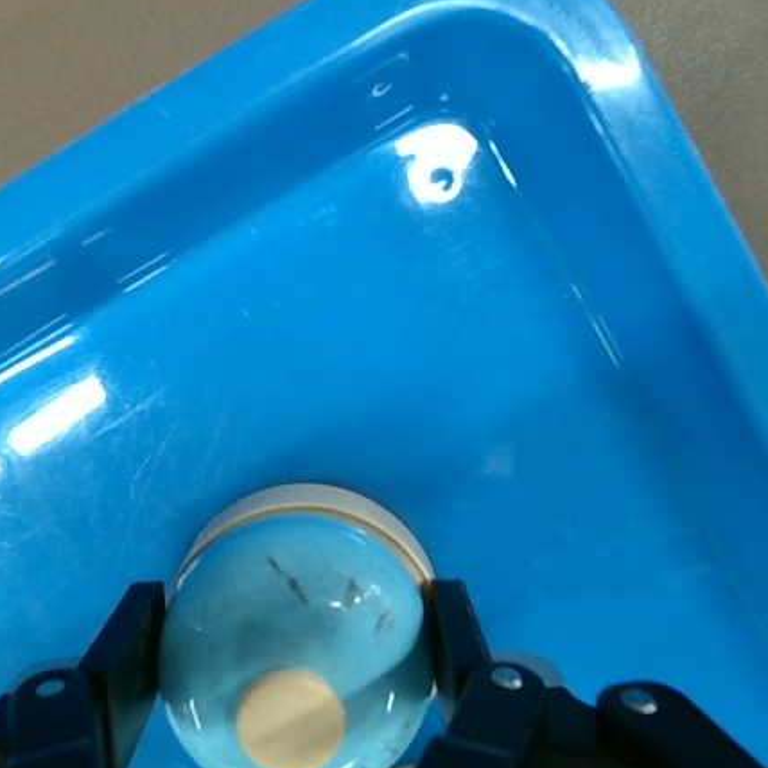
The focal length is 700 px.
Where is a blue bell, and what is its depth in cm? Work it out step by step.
Location: (284, 637)
Endpoints: (162, 634), (431, 634)
Size in the image = 431 − 162 = 269 px
True size ≈ 5.3 cm
Distance from the camera = focal length × true size / size in the image = 700 × 5.3 / 269 = 13.8 cm
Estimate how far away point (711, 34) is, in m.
0.16
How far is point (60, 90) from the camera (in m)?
0.16
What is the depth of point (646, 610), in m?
0.17
